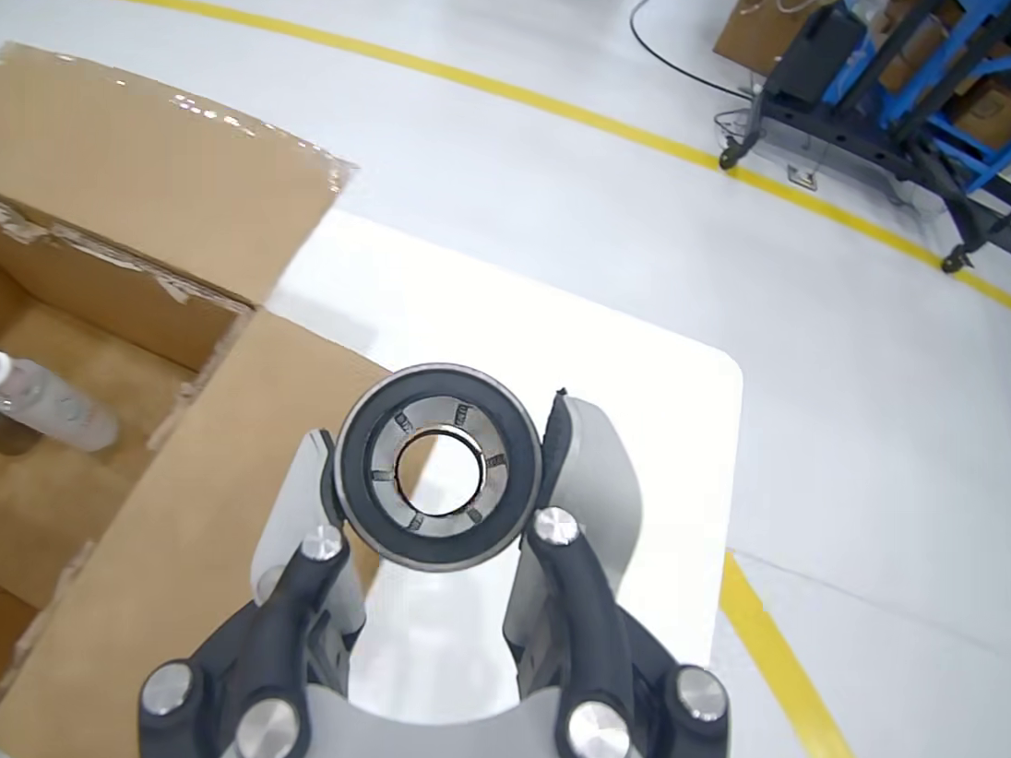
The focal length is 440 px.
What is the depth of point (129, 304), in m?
0.304
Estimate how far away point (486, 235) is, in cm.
130.9
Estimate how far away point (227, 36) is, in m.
1.612
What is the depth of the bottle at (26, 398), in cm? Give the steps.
Real size ~ 3.9 cm
Edge pixels: (16, 419), (43, 366)
Size in the image = sqrt((43 - 16)**2 + (419 - 366)**2) = 59 px
Depth = focal length * real size / size in the image = 440 * 3.9 / 59 = 29.1 cm
